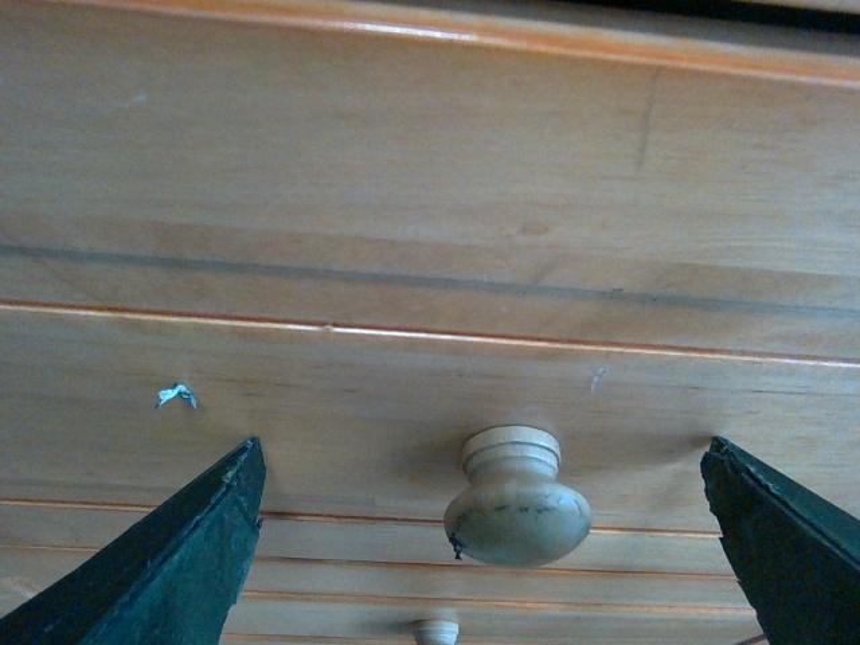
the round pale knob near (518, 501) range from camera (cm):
8
